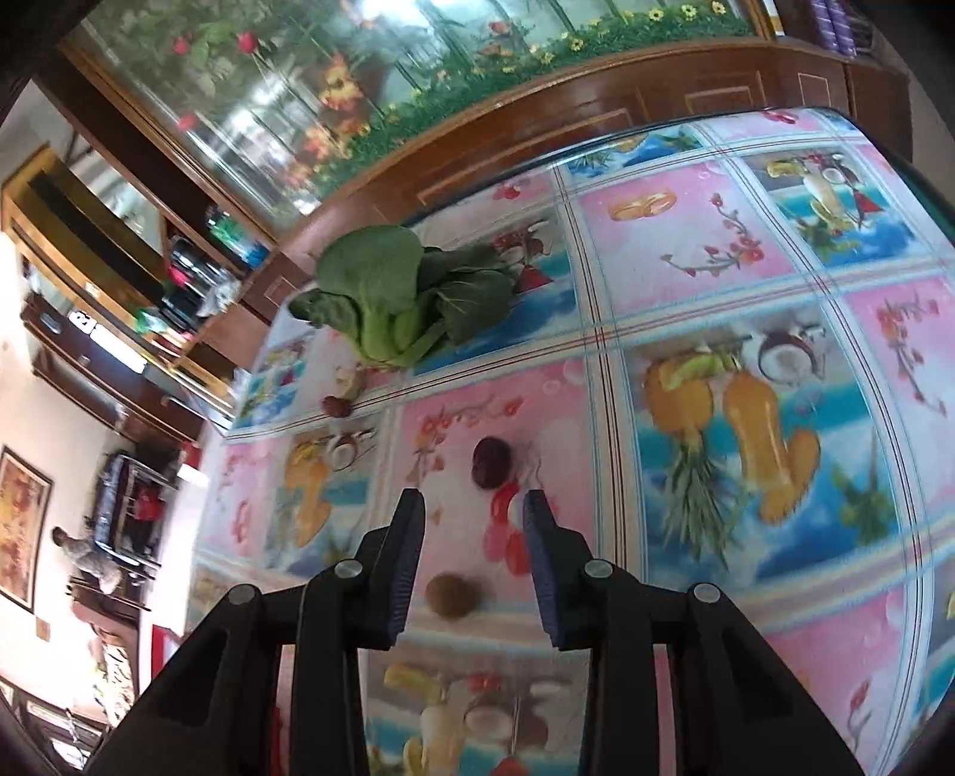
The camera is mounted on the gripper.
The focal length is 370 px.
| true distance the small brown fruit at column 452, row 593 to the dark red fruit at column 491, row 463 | 6.3 centimeters. |
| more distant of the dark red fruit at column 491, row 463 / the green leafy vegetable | The green leafy vegetable. |
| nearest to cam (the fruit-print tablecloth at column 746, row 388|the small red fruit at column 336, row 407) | The fruit-print tablecloth. |
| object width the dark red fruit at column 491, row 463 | 2.1 centimeters. |
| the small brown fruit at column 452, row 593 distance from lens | 14.4 centimeters. |
